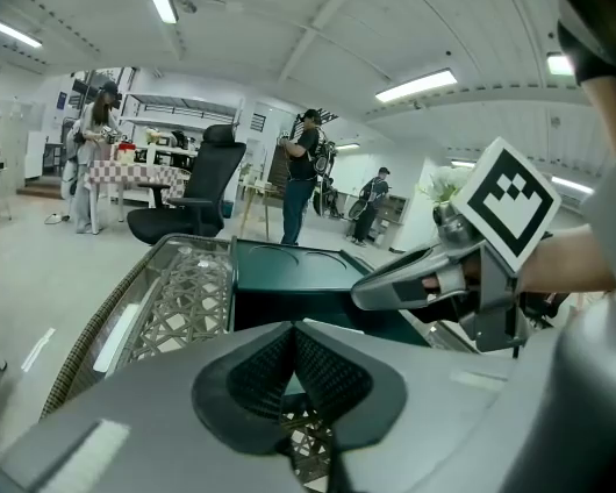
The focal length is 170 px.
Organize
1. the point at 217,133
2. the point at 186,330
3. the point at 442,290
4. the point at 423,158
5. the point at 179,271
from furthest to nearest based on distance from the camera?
the point at 423,158
the point at 217,133
the point at 179,271
the point at 186,330
the point at 442,290

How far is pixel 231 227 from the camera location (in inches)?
98.16

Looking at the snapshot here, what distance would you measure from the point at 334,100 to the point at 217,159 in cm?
330.3

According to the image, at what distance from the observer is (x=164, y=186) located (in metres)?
0.985

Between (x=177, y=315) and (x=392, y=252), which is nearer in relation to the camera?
(x=177, y=315)

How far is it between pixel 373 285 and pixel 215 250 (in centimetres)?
37.3

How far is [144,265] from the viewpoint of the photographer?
24.7 cm

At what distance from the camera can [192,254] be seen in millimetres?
351

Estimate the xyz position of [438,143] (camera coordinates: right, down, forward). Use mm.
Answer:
(3107, -2353, 3246)

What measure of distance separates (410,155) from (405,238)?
6.499 feet

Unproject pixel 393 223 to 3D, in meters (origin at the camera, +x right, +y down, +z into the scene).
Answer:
(1.965, -0.506, 3.829)

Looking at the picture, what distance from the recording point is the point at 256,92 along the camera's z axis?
7.995ft

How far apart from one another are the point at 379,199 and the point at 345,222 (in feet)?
3.236

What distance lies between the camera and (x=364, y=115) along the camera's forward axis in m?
3.273

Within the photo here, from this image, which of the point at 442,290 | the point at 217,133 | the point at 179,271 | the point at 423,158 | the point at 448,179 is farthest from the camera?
the point at 423,158

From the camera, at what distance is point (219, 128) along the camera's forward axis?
3.244 ft

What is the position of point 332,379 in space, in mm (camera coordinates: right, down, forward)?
(13, 63, 72)

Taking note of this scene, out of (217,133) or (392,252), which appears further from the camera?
(392,252)

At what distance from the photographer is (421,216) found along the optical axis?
383.7 cm

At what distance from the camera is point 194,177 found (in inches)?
42.31

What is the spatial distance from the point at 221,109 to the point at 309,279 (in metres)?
3.247

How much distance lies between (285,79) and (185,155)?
7.738ft

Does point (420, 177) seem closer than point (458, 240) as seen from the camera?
No
